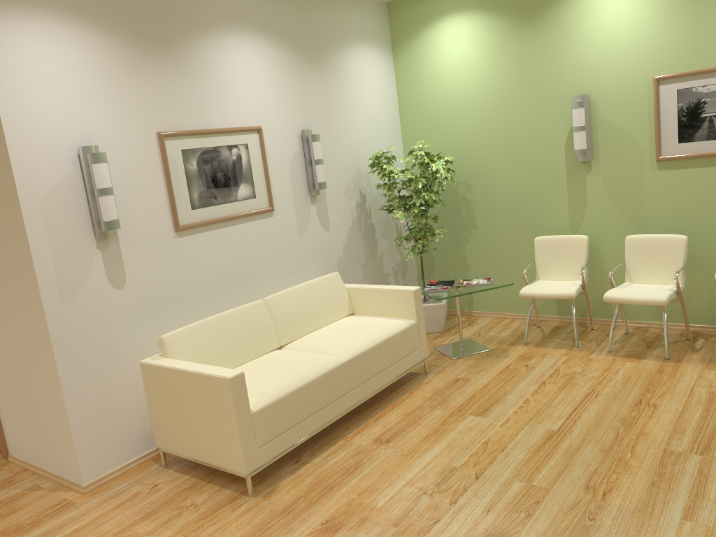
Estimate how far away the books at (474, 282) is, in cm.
548.8
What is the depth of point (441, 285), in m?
5.494
